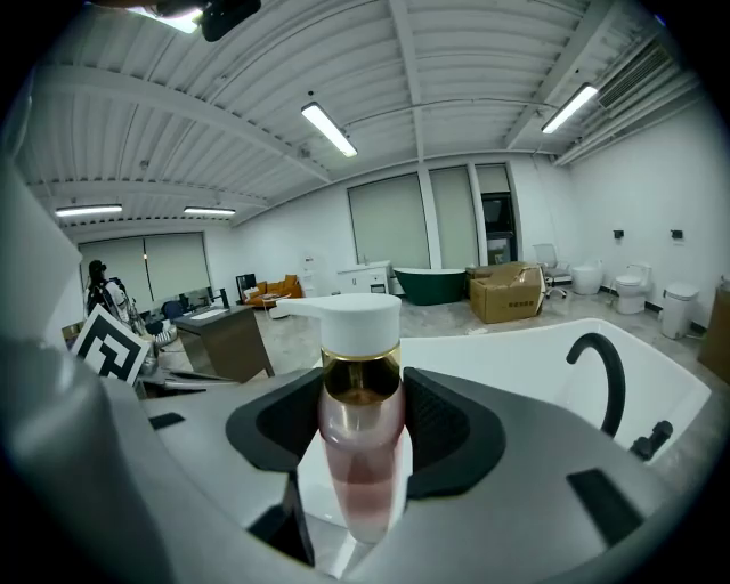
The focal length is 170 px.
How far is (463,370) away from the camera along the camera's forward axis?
0.66 metres

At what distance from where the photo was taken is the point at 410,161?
2910 mm

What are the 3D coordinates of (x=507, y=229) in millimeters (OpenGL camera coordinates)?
(2820, 1218, -2780)

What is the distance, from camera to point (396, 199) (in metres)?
3.25

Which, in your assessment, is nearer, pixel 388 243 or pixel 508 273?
pixel 508 273

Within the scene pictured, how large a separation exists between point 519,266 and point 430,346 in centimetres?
198.5

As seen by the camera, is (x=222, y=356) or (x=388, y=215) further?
(x=388, y=215)

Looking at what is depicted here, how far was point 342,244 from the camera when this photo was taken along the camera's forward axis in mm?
3728

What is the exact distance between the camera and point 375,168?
2.92 meters

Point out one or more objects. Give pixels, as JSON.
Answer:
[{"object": "bottle", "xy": [361, 446]}]

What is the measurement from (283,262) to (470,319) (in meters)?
4.36

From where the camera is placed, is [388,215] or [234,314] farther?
[388,215]

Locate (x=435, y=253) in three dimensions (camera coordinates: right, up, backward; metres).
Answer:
(1.350, 0.720, -3.190)

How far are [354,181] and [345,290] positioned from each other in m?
2.33

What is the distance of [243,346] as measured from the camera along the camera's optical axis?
44.74 inches

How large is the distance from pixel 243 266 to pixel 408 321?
5302 millimetres

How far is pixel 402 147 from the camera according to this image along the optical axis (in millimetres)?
2550

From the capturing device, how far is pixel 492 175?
2.58 m
